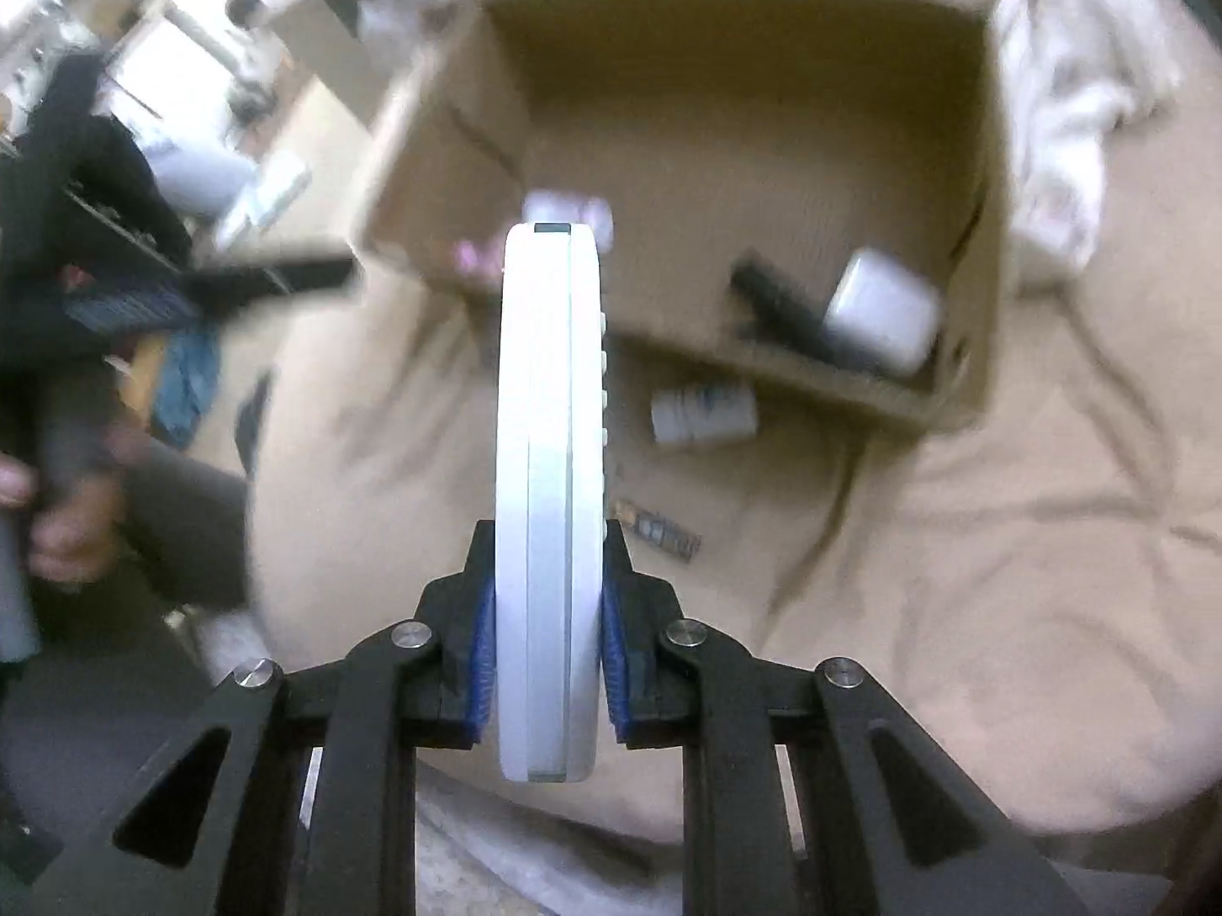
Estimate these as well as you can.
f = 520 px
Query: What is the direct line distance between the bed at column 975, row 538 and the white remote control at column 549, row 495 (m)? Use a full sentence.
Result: The distance separating the bed at column 975, row 538 and the white remote control at column 549, row 495 is roughly 0.203 meters.
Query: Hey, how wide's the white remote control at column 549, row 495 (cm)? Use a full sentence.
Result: A gripper closing on the white remote control at column 549, row 495 needs an opening of about 2.1 centimeters.
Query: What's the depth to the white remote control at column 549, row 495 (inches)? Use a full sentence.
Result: Measured from the camera, the white remote control at column 549, row 495 is 3.9 inches away.
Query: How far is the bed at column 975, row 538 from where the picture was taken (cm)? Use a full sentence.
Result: The camera sees the bed at column 975, row 538 at a depth of 16.6 centimeters.
